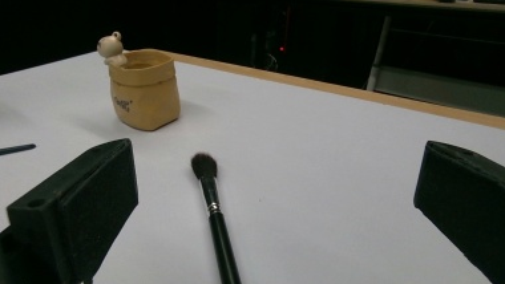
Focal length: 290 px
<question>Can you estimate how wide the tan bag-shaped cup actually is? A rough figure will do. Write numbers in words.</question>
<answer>Seven centimetres.</answer>
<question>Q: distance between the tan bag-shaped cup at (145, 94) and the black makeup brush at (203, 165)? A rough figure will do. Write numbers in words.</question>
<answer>Twelve centimetres.</answer>
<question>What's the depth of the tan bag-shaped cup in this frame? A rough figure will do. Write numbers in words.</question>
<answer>Thirty-two centimetres.</answer>
